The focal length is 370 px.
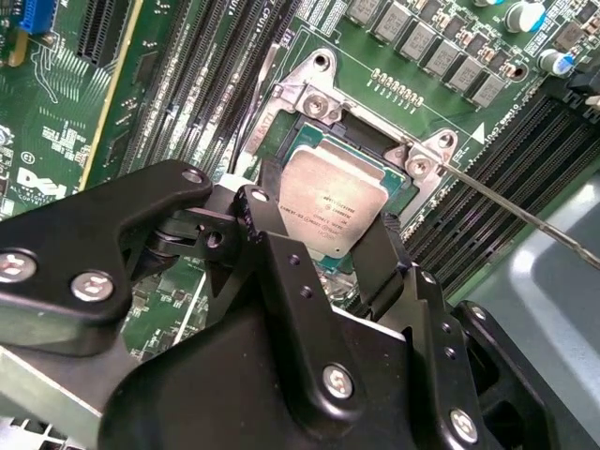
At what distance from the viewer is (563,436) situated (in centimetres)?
8.2

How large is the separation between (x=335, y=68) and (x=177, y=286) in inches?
4.83

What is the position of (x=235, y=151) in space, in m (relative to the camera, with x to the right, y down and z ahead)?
(-0.024, -0.028, 0.143)

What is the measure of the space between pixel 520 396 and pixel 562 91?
0.321 ft

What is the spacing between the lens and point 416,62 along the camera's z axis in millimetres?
124

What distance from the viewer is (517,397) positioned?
93 millimetres

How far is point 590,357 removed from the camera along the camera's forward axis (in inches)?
5.00

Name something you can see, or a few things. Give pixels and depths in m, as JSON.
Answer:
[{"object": "cpu", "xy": [333, 211], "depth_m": 0.148}]

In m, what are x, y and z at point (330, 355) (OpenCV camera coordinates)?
(0.006, 0.024, 0.066)

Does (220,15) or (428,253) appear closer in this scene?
(220,15)

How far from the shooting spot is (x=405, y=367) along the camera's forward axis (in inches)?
3.36

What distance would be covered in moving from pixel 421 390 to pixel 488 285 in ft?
0.390

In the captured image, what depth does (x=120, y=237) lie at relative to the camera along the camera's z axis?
0.242 ft

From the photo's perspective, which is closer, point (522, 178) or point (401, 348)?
point (401, 348)

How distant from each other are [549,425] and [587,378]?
0.058 metres

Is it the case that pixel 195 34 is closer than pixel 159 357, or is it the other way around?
pixel 159 357

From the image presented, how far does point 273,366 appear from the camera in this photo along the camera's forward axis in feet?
0.221

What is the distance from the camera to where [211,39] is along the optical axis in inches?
4.81
